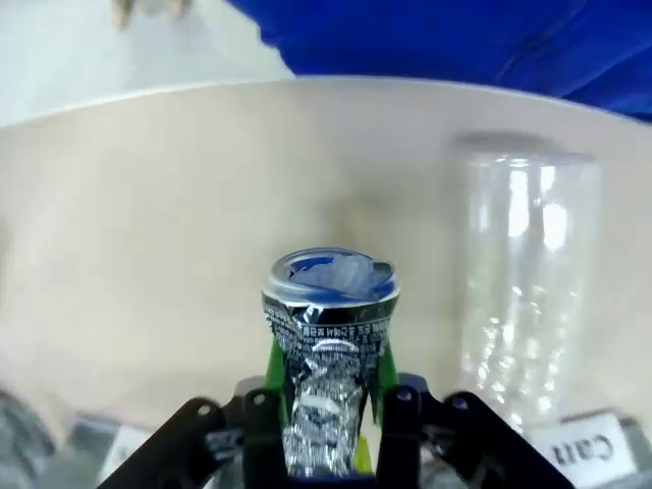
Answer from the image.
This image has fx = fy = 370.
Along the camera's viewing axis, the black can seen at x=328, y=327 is twelve centimetres out.
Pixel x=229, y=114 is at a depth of twenty-three centimetres.
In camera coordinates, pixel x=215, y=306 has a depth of twenty-six centimetres.
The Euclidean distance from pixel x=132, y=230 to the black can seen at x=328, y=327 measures twenty centimetres.
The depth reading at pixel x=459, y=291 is twenty-five centimetres.
